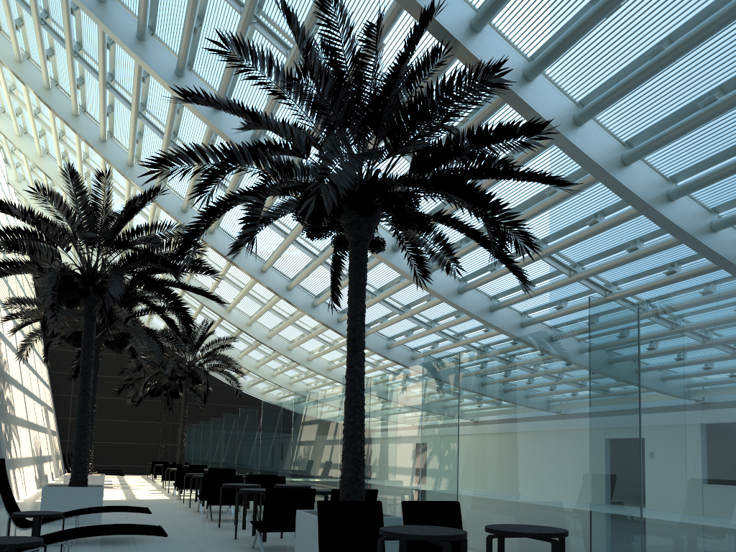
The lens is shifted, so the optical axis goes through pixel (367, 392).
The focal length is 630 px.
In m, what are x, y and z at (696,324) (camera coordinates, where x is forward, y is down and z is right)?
(4.63, -0.50, 2.43)

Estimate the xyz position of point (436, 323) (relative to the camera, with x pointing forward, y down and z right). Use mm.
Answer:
(18279, -2028, 2002)

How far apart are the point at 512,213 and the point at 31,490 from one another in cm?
1659

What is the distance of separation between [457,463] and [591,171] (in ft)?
15.9

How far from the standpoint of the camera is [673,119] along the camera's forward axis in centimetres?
855

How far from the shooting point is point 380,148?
345 inches

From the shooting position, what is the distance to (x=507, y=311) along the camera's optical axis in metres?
15.5

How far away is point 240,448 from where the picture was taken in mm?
17938

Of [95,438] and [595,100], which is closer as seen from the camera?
[595,100]

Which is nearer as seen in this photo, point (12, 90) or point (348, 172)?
point (348, 172)

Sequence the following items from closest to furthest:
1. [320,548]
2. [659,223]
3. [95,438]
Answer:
[320,548]
[659,223]
[95,438]

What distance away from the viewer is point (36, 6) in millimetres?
14265

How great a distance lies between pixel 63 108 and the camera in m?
17.6

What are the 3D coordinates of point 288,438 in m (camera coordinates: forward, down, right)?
(14.85, 1.09, -1.88)

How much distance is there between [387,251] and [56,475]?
22.1m

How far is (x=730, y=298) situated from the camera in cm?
439

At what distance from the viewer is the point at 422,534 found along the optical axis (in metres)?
4.60

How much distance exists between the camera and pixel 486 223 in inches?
279

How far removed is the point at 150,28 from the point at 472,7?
761cm

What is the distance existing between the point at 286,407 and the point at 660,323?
1119 cm

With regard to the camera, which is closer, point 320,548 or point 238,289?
point 320,548

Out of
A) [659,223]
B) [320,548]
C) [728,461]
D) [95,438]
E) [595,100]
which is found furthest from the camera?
[95,438]

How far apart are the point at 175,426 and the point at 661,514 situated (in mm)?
34000
